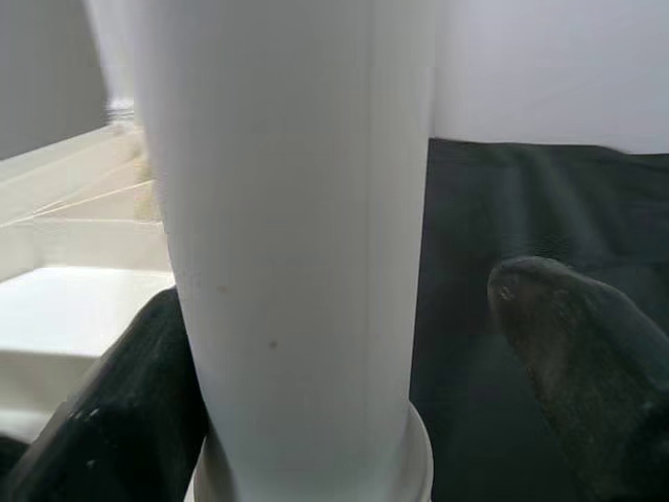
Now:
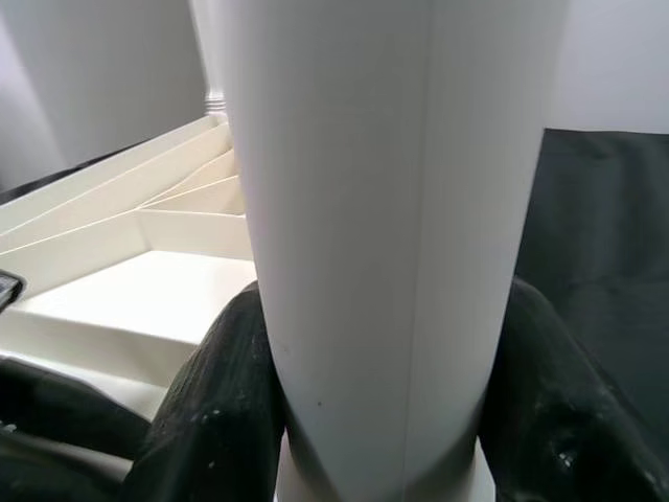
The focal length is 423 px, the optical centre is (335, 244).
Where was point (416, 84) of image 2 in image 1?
out of view
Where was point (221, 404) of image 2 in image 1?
on the gripper
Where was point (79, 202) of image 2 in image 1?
out of view
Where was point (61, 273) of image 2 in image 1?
out of view
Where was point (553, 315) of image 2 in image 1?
on the gripper
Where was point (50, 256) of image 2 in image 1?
out of view
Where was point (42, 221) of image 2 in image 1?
out of view
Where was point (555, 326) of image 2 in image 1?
on the gripper
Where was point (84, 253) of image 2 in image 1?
out of view
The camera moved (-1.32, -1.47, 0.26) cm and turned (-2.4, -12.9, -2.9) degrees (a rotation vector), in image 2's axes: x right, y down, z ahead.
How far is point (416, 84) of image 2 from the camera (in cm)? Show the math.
Match in image 1: out of view, so can't triangulate
Estimated depth ~ 4.7 cm
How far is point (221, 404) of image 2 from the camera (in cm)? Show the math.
Match in image 1: it moves with the camera, so can't triangulate
Estimated depth ~ 5.4 cm
